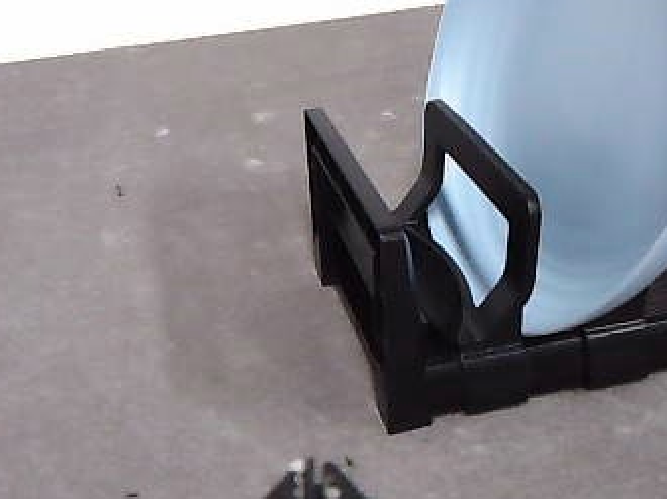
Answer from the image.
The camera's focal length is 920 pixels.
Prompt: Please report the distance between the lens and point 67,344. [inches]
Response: around 15.0 inches

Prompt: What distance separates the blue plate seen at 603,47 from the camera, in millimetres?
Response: around 348 millimetres

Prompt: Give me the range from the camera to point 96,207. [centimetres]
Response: around 49.7 centimetres

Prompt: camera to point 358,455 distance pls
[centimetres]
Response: around 31.2 centimetres

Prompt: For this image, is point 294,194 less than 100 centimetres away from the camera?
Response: yes

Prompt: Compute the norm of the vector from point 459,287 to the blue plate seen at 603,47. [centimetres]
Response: around 10.3 centimetres

